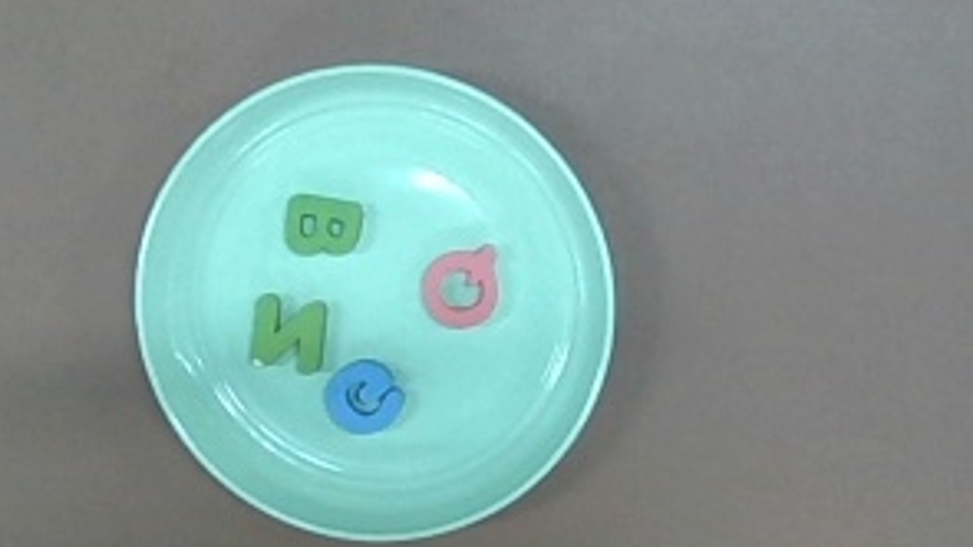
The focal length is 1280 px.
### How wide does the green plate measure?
19.7 centimetres

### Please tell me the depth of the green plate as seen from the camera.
54.5 centimetres

